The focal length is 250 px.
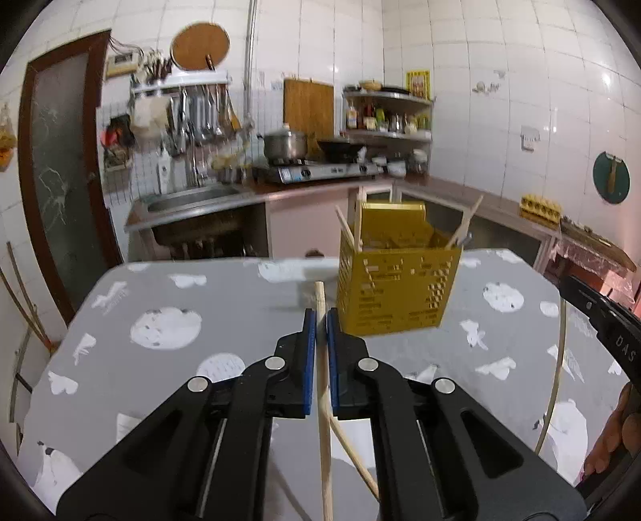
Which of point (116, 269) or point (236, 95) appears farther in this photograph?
point (236, 95)

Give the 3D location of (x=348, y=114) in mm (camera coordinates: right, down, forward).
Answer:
(219, -1109, 1725)

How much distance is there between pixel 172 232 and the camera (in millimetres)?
901

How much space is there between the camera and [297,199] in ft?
3.831

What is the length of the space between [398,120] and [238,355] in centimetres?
191.1

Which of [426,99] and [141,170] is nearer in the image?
[141,170]

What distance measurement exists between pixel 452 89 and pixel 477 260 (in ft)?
5.520

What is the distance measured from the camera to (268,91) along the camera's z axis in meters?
1.319

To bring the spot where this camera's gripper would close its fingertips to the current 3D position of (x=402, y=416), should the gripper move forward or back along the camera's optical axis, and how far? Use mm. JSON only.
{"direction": "back", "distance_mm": 79}

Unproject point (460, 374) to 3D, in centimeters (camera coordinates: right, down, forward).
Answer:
(17.4, 14.7, 24.6)

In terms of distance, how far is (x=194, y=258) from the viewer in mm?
1310

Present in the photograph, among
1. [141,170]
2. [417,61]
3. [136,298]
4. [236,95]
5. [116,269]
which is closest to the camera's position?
[136,298]

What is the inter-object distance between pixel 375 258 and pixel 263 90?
1.538 metres

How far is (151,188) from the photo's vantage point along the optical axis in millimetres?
1130

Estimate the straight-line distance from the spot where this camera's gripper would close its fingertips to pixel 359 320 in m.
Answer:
0.188

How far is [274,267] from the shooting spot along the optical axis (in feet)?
1.503

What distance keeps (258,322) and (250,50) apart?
1612 mm

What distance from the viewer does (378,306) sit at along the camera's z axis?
0.300 m

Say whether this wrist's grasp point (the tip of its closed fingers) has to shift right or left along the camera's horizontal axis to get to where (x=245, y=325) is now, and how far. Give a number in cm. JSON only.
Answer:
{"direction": "left", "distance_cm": 10.4}

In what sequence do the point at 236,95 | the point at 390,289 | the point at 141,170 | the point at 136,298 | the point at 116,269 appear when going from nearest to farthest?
the point at 390,289
the point at 136,298
the point at 116,269
the point at 141,170
the point at 236,95

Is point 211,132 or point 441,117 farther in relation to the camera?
point 441,117

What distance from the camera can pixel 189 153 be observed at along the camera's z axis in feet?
3.792

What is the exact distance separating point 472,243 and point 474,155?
761 millimetres

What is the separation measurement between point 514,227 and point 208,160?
66.44 inches

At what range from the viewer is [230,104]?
1.189 meters

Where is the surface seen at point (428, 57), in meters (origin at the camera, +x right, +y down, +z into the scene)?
(0.887, -1.617, 1.396)

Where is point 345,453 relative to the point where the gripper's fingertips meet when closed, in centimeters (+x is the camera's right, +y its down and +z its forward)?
(2.3, 14.5, 4.1)
